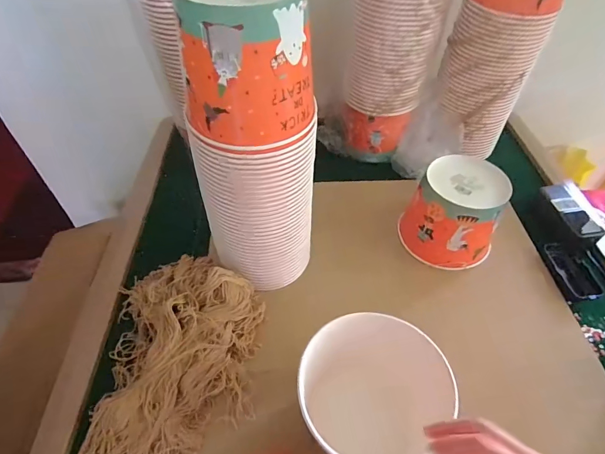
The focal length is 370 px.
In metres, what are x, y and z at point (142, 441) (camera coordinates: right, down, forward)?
(-0.198, 0.266, 0.440)

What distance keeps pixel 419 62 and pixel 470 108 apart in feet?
0.489

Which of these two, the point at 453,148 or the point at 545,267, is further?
the point at 453,148

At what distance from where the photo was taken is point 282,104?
1.259 ft

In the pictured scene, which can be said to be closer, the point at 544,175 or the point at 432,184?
the point at 432,184

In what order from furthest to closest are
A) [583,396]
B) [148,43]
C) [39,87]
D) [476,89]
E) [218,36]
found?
[39,87] → [476,89] → [148,43] → [583,396] → [218,36]

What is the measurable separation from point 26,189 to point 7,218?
0.104 m

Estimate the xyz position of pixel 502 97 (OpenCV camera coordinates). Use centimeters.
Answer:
(39.0, -25.1, 74.0)

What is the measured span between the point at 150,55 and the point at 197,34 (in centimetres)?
35.2

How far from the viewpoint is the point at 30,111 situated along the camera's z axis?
1.030m

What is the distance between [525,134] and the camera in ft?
2.867

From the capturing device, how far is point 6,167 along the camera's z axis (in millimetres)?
1080

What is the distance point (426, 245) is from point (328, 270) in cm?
34.8

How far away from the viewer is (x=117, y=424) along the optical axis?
441 mm

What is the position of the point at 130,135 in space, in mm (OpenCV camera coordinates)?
(-593, -311, 1262)

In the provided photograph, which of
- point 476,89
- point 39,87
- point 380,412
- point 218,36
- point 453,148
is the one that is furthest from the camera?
point 39,87

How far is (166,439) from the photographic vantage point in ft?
1.467

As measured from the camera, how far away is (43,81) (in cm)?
103.1

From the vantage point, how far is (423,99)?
30.87 inches

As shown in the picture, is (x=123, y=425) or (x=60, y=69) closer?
(x=123, y=425)

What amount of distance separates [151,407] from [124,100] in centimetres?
109.4

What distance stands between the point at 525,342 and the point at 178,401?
0.528 metres

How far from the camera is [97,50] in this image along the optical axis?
114.3 centimetres
